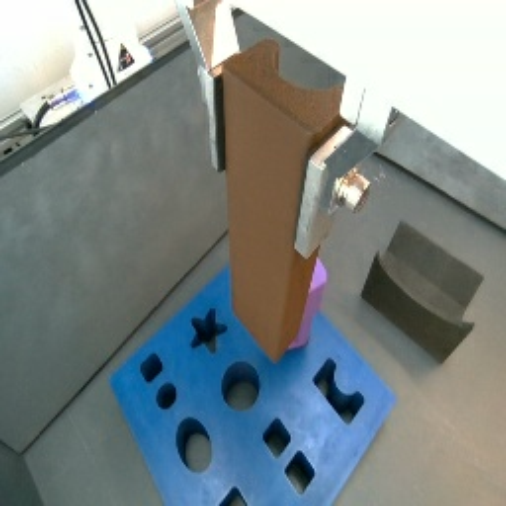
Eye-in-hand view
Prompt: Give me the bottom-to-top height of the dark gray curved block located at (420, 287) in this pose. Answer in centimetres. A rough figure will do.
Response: 7

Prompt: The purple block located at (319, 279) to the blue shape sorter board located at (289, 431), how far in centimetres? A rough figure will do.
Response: 13

